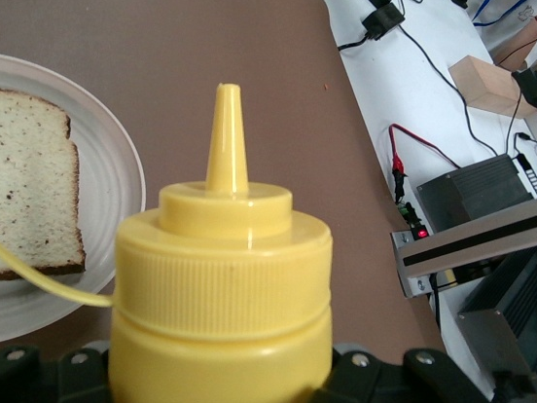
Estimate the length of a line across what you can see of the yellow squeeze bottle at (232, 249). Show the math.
Real span ≈ 5.1 cm
Opposite edges: (116, 249), (331, 249)
Span in the image = 331 - 116 = 215 px
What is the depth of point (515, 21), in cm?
129.0
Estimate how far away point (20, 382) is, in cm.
9.8
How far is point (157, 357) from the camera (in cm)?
8.1
